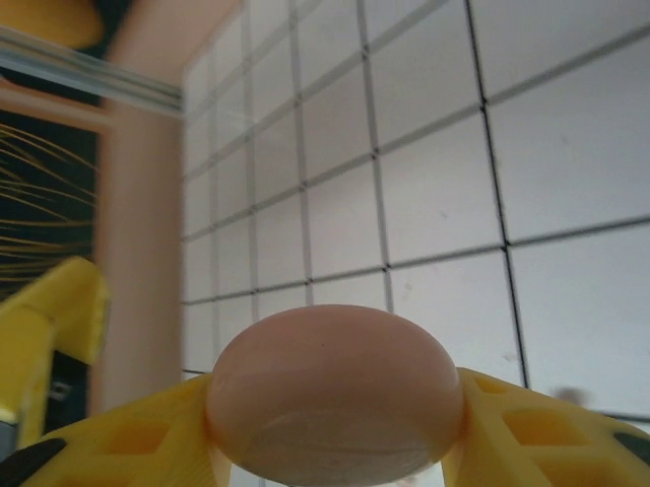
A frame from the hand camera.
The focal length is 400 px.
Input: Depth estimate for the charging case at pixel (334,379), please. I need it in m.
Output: The charging case at pixel (334,379) sits about 0.069 m away.
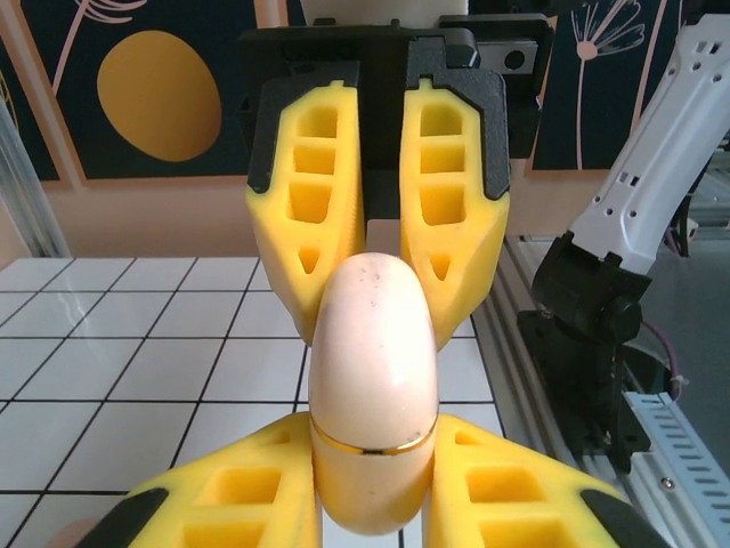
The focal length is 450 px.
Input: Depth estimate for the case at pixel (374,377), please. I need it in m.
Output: The case at pixel (374,377) sits about 0.067 m away.
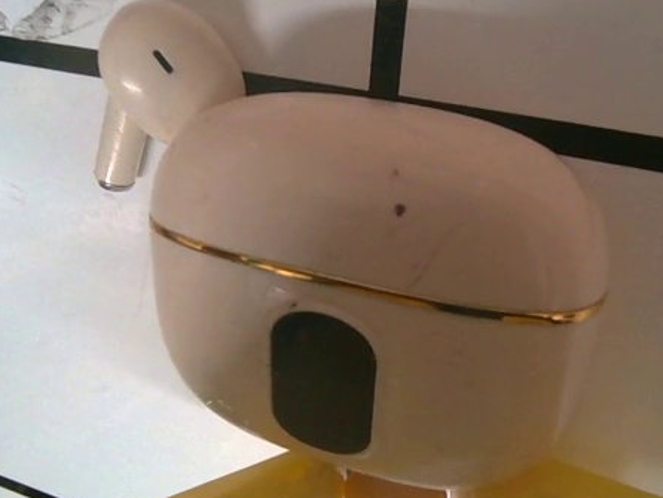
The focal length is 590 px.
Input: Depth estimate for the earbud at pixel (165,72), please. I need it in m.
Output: The earbud at pixel (165,72) sits about 0.074 m away.
